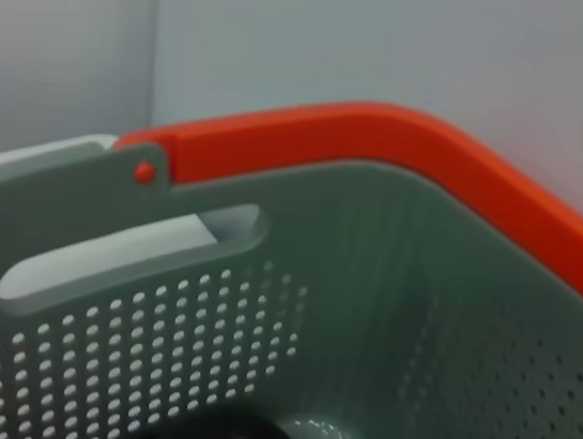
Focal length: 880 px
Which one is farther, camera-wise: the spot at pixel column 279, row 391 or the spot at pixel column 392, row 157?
Probably the spot at pixel column 279, row 391.
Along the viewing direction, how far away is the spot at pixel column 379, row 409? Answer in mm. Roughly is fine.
Around 462 mm.
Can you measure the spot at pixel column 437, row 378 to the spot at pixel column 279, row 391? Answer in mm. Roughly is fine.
Just about 88 mm.
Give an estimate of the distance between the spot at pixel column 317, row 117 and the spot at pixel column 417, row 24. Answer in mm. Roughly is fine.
~100 mm
